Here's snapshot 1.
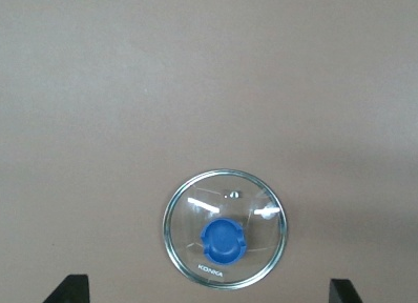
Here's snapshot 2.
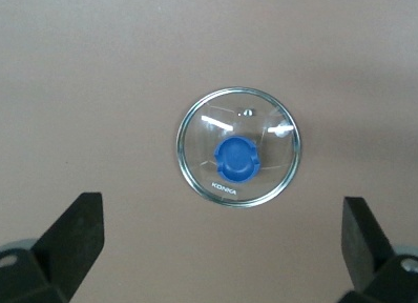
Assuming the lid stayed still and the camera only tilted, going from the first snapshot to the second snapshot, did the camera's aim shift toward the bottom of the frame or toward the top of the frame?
Toward the bottom of the frame.
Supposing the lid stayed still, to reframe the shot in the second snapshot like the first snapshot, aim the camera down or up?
Up.
